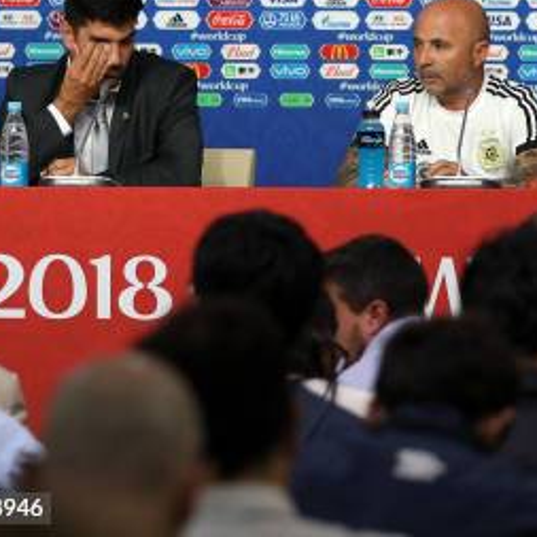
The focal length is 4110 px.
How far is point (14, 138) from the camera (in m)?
10.422
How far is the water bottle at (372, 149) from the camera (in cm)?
1018.0
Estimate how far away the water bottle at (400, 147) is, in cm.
1005.5
